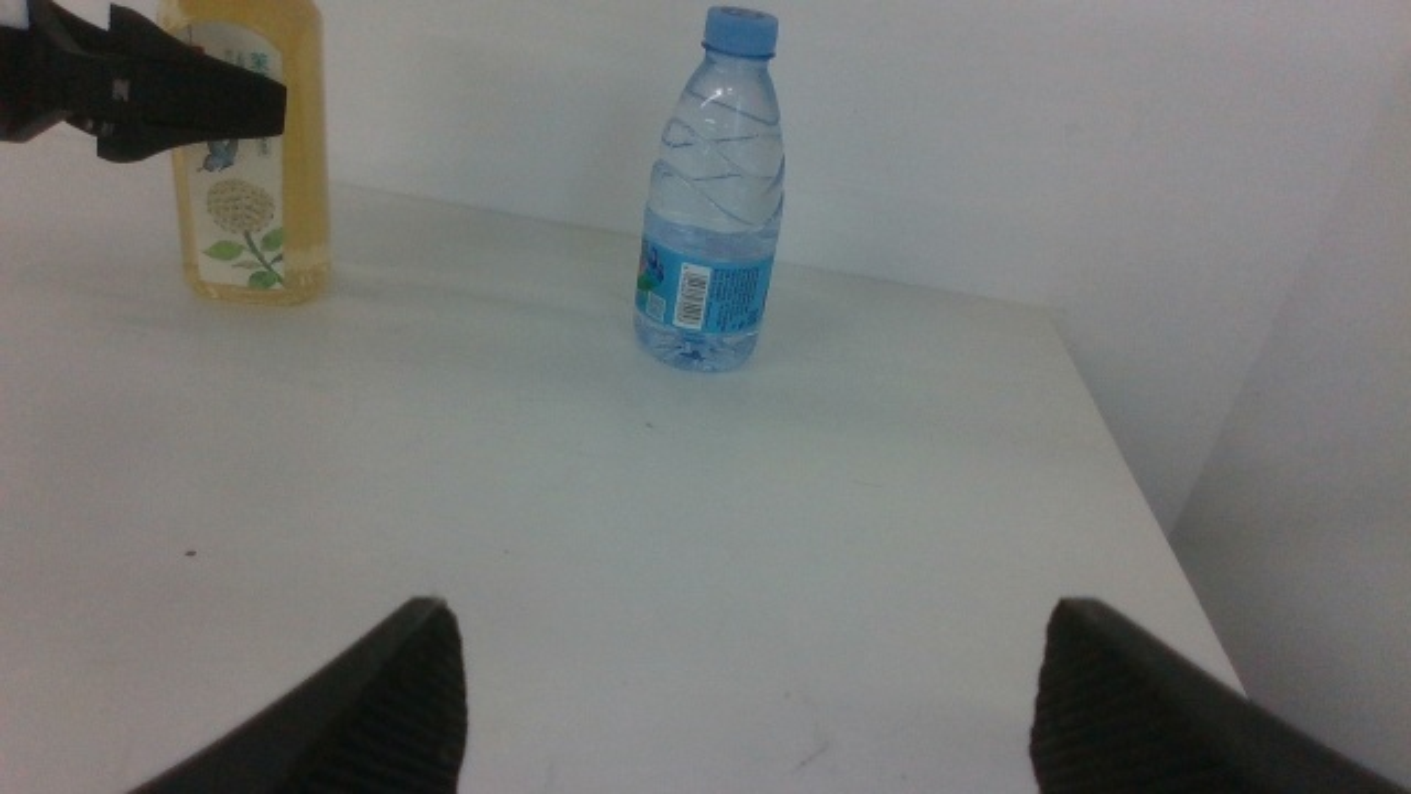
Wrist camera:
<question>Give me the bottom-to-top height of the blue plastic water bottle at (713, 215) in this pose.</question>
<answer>Approx. 16.0 centimetres</answer>
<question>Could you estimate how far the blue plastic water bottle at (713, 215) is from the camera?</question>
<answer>Approx. 45.2 centimetres</answer>
